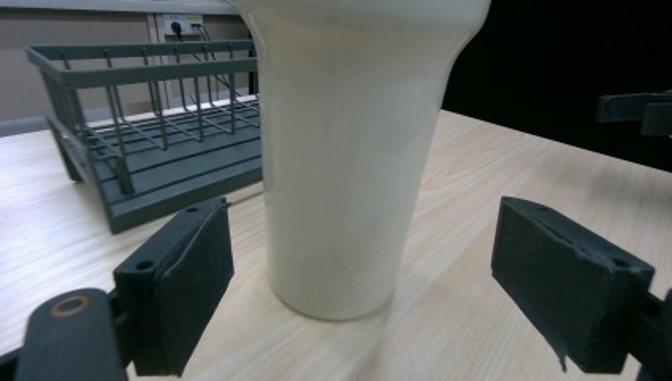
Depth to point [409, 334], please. around 17.7 cm
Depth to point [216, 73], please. around 25.1 cm
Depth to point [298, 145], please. around 13.6 cm
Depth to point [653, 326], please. around 6.0 cm
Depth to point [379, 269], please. around 17.1 cm
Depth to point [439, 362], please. around 16.4 cm
